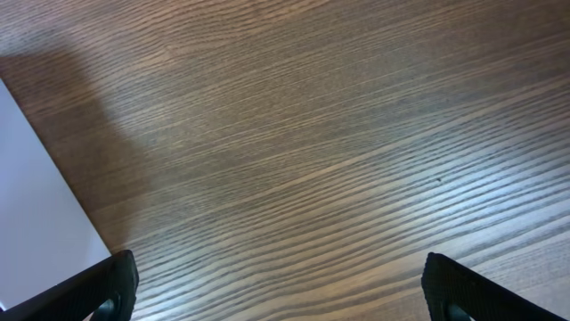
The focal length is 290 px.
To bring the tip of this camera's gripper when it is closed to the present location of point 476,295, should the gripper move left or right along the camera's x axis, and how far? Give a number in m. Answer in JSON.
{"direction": "right", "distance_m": 0.048}

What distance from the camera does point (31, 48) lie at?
0.214 meters

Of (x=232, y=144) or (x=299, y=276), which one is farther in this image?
(x=299, y=276)

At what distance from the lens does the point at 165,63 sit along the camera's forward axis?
221mm

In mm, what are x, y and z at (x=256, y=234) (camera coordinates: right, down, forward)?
(-22, 66, 254)

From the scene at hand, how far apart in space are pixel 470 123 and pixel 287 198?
0.549 ft

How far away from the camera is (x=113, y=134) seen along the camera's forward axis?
0.230 m

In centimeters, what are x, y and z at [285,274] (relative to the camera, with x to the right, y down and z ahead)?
(0.3, 10.5, 26.4)

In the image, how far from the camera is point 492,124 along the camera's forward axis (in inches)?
9.55

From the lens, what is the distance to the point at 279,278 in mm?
265

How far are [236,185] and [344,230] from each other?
0.103 metres

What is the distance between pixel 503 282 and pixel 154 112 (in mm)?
355

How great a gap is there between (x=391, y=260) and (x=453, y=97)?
0.153m

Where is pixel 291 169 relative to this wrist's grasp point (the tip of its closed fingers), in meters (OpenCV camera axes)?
(0.008, -0.026, 0.148)

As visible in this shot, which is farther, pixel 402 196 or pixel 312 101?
pixel 402 196

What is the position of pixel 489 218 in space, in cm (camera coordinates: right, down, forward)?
(18.9, 5.3, 26.1)

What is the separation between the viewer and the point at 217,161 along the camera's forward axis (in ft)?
0.783

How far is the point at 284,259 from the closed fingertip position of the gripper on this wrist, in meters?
0.175

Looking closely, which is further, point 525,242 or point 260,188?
point 525,242

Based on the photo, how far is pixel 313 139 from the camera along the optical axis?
238mm

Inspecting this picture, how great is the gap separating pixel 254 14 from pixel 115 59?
11.1 cm

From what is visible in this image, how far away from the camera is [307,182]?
246 mm

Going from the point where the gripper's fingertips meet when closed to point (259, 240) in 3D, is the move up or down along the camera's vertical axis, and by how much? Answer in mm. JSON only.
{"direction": "down", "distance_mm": 37}

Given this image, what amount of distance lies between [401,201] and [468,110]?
0.309 ft

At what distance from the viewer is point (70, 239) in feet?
0.732
